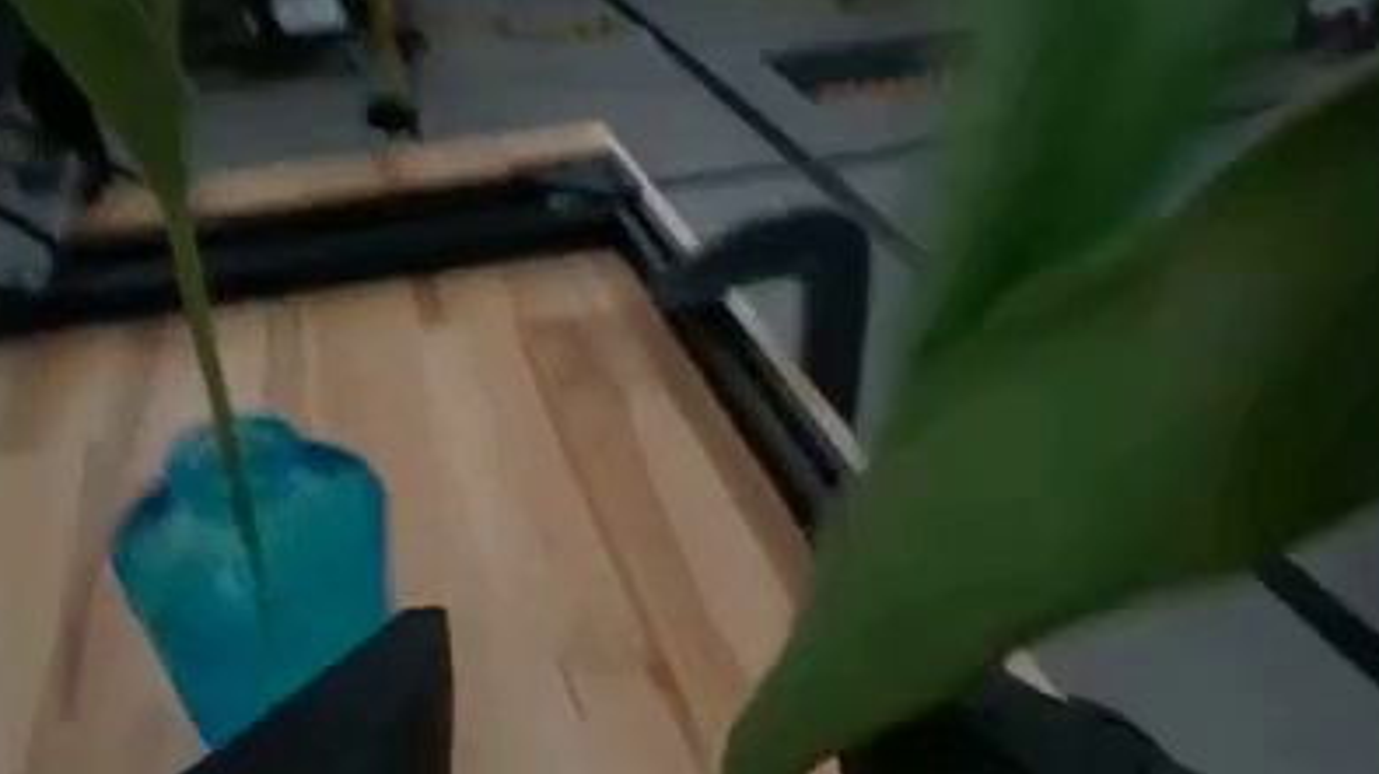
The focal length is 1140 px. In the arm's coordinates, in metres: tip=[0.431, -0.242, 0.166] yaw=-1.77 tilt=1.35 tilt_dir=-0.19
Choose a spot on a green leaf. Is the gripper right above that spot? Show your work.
Green leaf: at (110, 36)
Spot straight below the gripper: below the picture
Error right in the picture ≈ -0.073 m
Error up in the picture ≈ 0.092 m
Picture right, in the arm's axes = (cos(yaw), sin(yaw)) = (cos(-1.77), sin(-1.77)) = (-0.198, -0.980)
Picture up, in the arm's axes = (-sin(yaw), cos(yaw)) = (0.980, -0.198)
Move = error right × picture right + error up × picture up = -0.073 × (-0.198, -0.980) + 0.092 × (0.980, -0.198) = (0.105, 0.053) m
Target = tip + move = (0.431, -0.242) + (0.105, 0.053) = (0.536, -0.189) m
Distance to move = √(0.105² + 0.053²) = 0.118 m
Lined up (within 0.02 m)? 0.118 ≥ 0.02, so no
